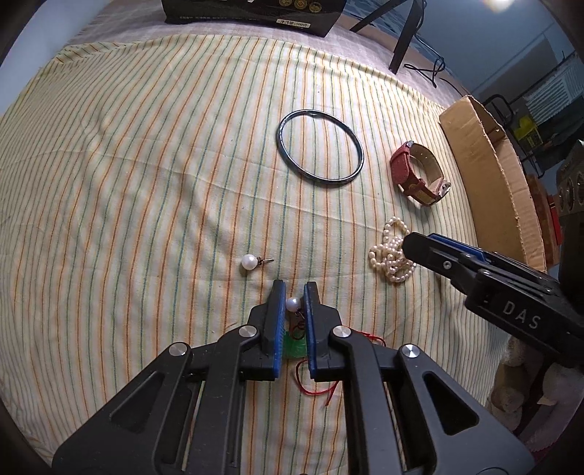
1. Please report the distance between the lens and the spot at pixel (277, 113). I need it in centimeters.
About 15.6 centimeters from the camera.
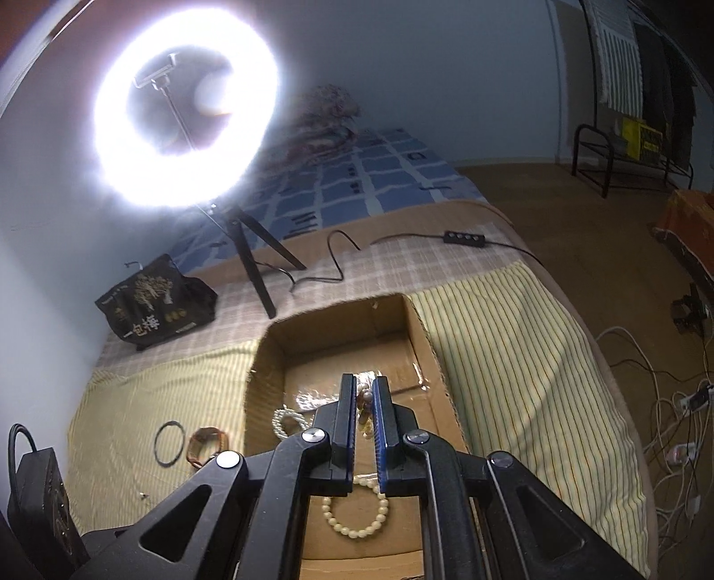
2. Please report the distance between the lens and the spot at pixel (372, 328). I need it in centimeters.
About 32.0 centimeters from the camera.
